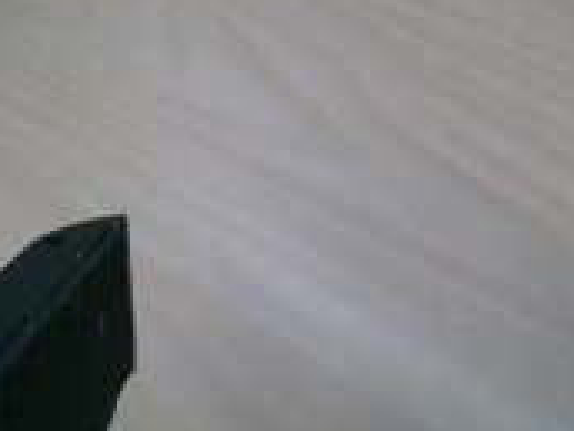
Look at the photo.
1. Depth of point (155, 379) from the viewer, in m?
0.155
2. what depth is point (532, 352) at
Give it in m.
0.149
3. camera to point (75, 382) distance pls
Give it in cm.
7.8
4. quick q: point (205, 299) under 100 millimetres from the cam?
no
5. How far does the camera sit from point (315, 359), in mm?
153
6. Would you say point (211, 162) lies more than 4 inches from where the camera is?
yes
